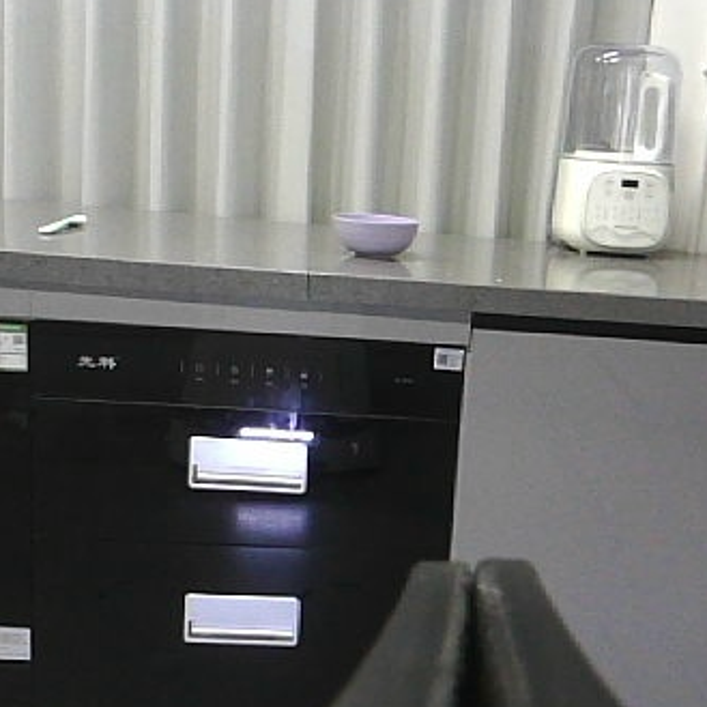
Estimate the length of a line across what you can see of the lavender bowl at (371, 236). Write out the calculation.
Real span: about 11.3 cm
Opposite edges: (340, 236), (415, 236)
Apparent span = 415 - 340 = 75 px
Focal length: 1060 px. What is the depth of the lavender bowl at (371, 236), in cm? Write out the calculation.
Depth = focal length * real span / apparent span = 1060 * 11.3 / 75 = 159.7 cm
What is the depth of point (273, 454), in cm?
151.0
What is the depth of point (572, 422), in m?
1.521
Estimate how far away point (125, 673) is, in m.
1.581
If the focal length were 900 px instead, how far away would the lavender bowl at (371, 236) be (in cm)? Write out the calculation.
Depth = focal length * real span / apparent span = 900 * 11.3 / 75 = 135.6 cm
